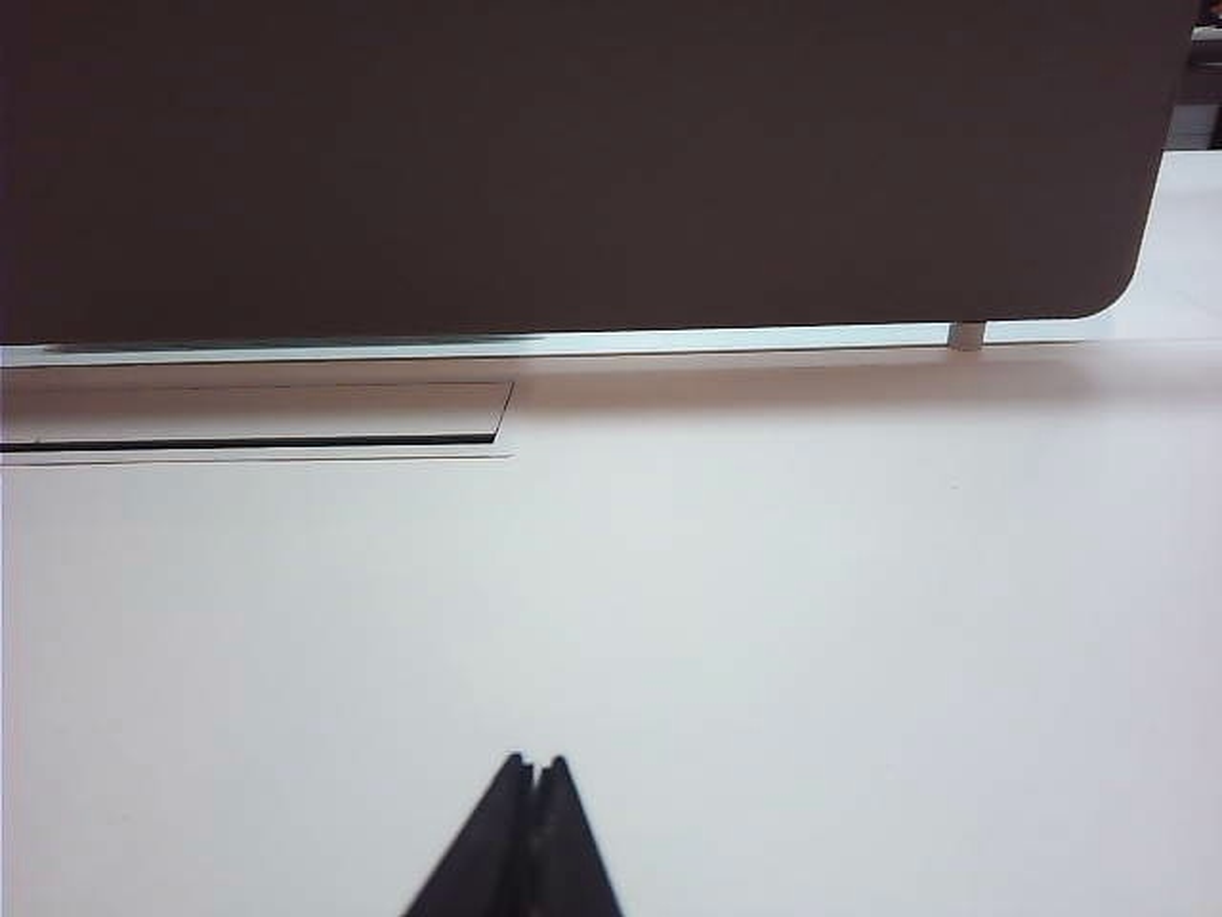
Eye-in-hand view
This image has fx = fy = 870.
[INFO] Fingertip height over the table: 156 mm
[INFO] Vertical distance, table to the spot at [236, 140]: 160 mm
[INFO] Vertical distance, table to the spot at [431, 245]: 90 mm
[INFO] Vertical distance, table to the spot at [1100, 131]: 151 mm
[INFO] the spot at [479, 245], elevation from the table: 89 mm
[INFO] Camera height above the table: 233 mm
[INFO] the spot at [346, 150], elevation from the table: 153 mm
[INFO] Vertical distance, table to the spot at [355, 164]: 144 mm
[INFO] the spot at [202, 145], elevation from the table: 158 mm
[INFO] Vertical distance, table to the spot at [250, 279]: 69 mm
